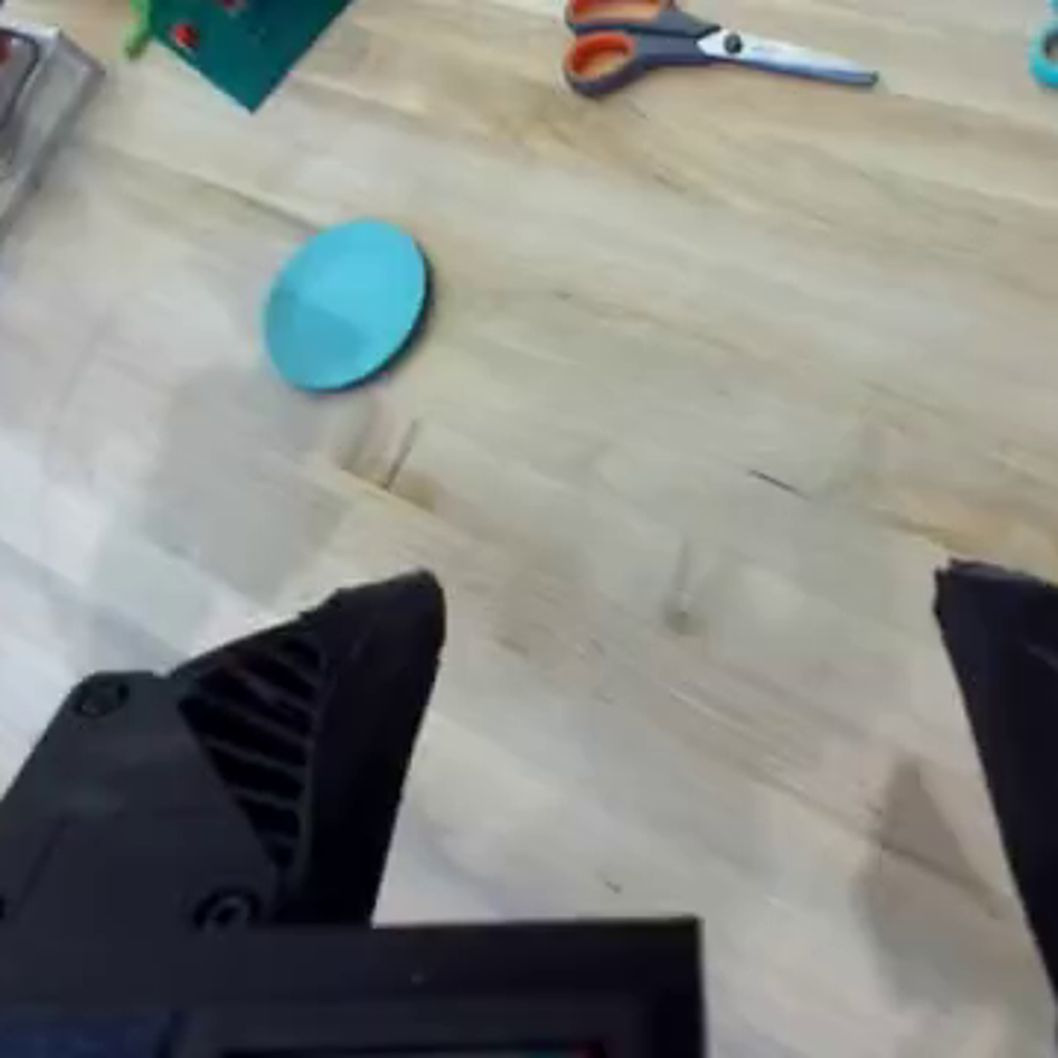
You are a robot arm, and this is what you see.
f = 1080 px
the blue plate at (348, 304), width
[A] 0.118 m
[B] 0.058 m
A
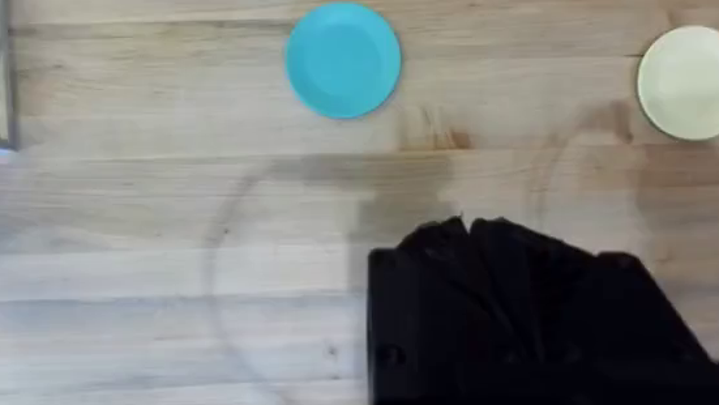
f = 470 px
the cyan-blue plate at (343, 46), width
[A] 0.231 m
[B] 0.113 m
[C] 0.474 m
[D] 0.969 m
B
